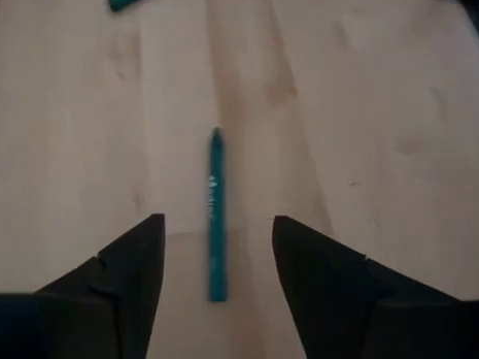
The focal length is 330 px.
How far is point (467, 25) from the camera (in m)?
0.25
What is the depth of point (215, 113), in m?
0.20
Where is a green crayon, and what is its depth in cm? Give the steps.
Pixel: (216, 220)
Edges: (217, 128), (217, 301)
Size in the image = 301 - 128 = 173 px
Actual size: about 9.2 cm
Distance from the camera = focal length * actual size / size in the image = 330 * 9.2 / 173 = 17.5 cm
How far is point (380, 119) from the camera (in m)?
0.21
